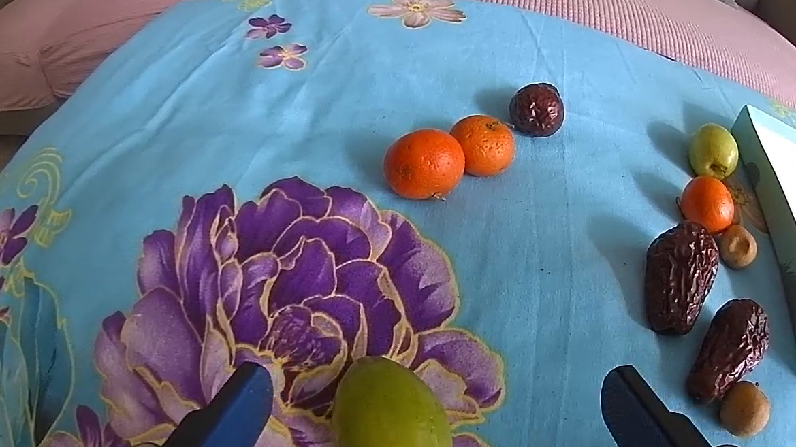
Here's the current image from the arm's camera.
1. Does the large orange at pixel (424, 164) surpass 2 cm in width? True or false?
True
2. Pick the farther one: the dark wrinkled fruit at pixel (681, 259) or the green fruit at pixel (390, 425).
dark wrinkled fruit
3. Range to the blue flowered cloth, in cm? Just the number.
18.4
